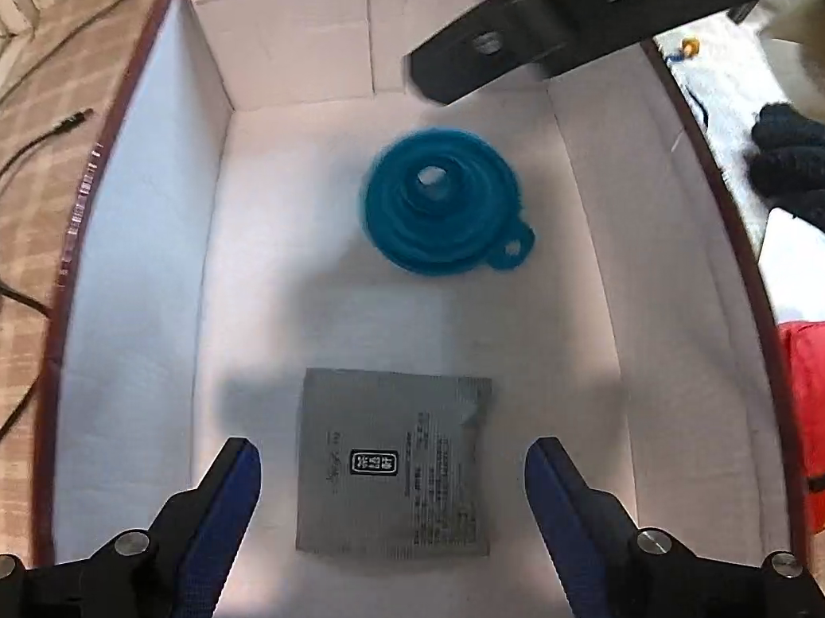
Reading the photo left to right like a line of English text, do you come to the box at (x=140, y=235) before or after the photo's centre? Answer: before
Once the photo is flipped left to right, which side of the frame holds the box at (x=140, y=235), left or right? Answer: right
